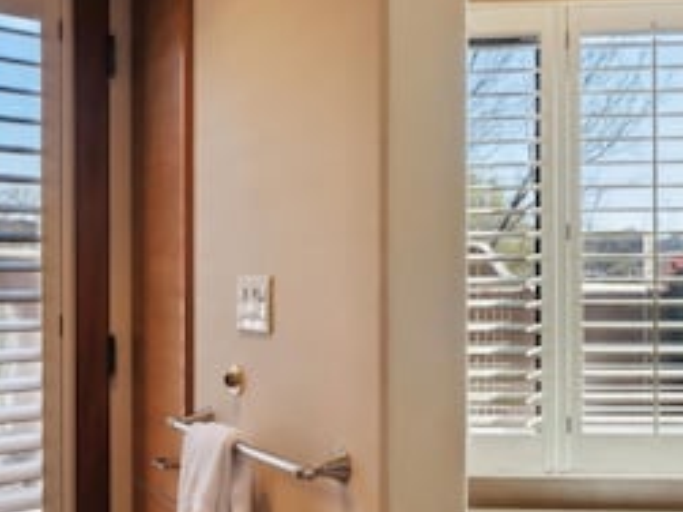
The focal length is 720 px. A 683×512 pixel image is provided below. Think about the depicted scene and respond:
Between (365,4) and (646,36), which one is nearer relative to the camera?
(365,4)

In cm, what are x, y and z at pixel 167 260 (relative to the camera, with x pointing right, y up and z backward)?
(-41, -2, -197)

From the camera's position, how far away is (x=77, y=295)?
84.6 inches

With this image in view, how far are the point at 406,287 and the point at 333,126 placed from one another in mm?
322

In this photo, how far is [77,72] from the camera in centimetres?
218

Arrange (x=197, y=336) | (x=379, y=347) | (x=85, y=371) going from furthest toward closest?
(x=85, y=371) → (x=197, y=336) → (x=379, y=347)

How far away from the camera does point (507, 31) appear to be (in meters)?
2.32

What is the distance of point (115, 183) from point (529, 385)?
1.35 m

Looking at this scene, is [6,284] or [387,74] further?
[6,284]

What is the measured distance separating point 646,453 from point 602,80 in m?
1.21

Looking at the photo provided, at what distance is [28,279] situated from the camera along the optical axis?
6.88ft

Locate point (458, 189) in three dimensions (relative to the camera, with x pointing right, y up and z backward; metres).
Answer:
(0.19, 0.10, -1.13)

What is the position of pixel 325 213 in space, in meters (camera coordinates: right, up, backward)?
(-0.01, 0.07, -1.27)

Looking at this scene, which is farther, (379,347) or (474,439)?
(474,439)

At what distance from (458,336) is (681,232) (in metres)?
1.33

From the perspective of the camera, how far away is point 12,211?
2.09 meters

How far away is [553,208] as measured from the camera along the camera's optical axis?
2227 mm

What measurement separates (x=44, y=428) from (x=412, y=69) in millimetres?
1499

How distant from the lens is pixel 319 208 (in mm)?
1287

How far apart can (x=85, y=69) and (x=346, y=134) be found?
123cm

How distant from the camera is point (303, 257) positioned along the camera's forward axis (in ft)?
4.42

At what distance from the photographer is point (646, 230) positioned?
83.7 inches

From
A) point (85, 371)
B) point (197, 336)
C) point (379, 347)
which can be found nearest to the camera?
point (379, 347)
